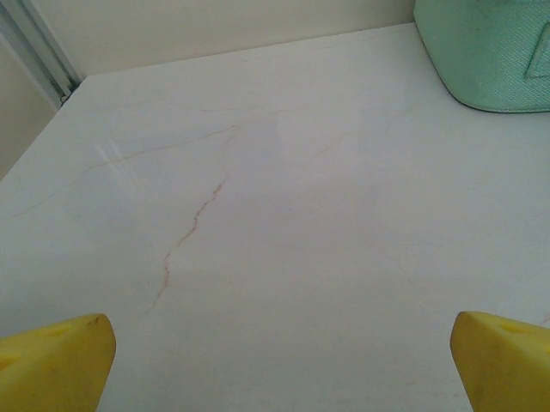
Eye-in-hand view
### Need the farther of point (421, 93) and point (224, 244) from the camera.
Point (421, 93), I'd say.

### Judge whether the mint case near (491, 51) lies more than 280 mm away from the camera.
No

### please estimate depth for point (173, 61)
I'd say 445 mm.

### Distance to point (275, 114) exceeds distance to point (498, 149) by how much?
73 mm more distance.

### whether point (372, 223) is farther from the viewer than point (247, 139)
No

